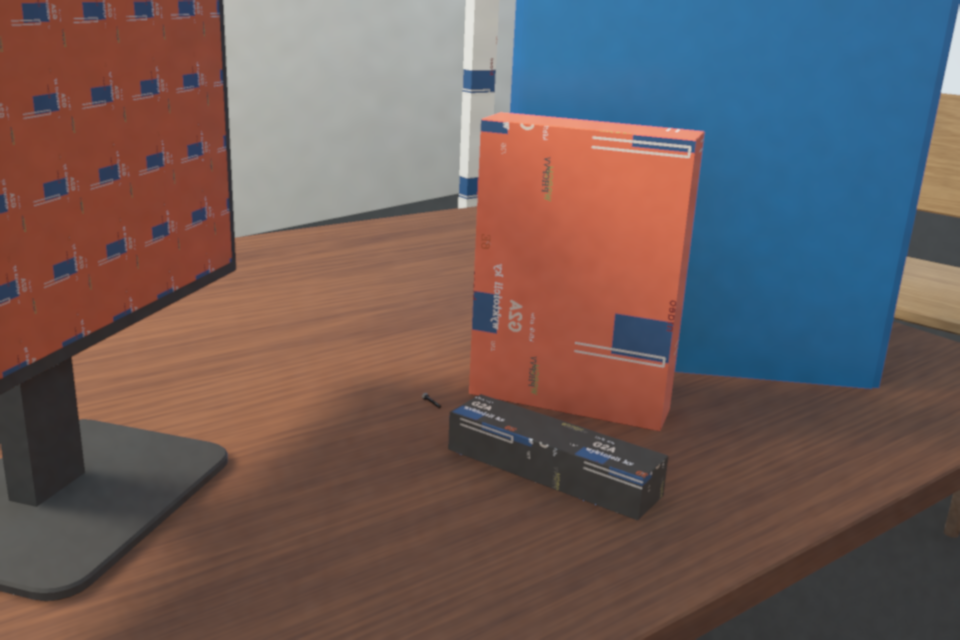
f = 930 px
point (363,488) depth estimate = 75.9 cm.
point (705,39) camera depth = 89.9 cm.
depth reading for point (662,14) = 89.6 cm.
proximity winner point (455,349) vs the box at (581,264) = The box at (581,264).
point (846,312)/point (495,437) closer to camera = Point (495,437).
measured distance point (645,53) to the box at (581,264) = 22.8 cm.
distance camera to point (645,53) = 91.0 cm.
